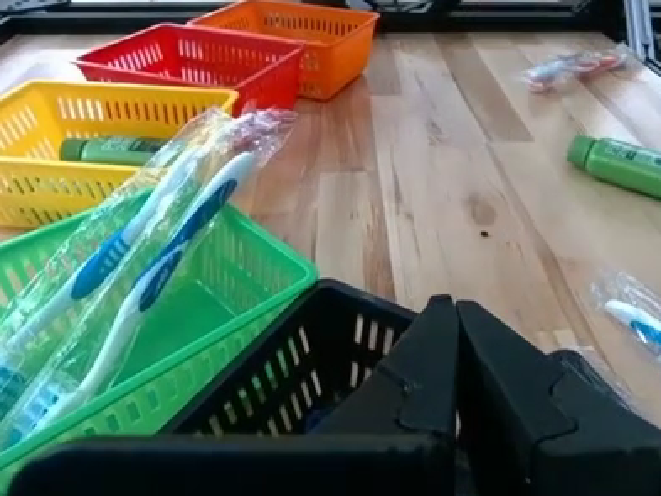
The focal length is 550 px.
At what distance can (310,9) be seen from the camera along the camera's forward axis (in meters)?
0.582

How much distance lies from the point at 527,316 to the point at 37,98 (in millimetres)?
370

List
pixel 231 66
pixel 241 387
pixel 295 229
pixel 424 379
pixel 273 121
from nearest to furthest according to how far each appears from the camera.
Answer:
1. pixel 424 379
2. pixel 241 387
3. pixel 273 121
4. pixel 295 229
5. pixel 231 66

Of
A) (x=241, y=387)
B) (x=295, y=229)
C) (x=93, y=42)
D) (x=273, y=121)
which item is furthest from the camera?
(x=93, y=42)

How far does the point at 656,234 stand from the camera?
33.3cm

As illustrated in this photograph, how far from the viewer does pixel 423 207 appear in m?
0.373

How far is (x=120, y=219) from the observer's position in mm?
269

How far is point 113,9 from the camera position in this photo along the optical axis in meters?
0.750

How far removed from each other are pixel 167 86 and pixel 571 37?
53.6 centimetres

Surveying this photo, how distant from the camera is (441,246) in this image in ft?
1.106

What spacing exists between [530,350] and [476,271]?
0.244m

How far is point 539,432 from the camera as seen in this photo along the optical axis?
57 millimetres

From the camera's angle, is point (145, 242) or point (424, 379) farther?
point (145, 242)

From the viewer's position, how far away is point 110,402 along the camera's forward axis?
18.9 cm

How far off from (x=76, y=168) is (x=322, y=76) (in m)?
0.255

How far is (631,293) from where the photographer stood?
0.291m

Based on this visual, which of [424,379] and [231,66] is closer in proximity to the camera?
[424,379]

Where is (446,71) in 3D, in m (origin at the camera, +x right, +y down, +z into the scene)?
(0.127, -0.193, 0.583)

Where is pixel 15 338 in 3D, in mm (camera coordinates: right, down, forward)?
(-132, 38, 249)

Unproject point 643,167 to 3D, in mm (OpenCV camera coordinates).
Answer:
(221, -57, 358)

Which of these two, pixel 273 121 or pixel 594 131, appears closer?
pixel 273 121

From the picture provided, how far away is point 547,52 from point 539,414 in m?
0.668

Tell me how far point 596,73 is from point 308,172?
0.375 meters
